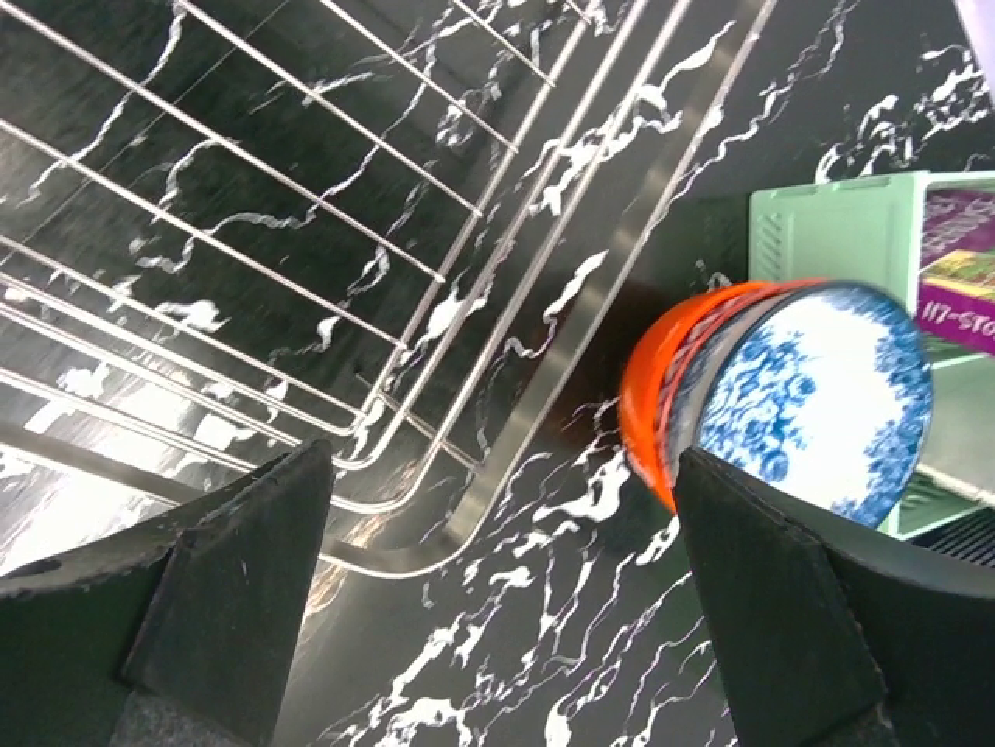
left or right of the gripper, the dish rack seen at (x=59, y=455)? Left.
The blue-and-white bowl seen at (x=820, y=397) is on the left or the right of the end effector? Right.
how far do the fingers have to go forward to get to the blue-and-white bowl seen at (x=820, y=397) Roughly 9.0 cm.
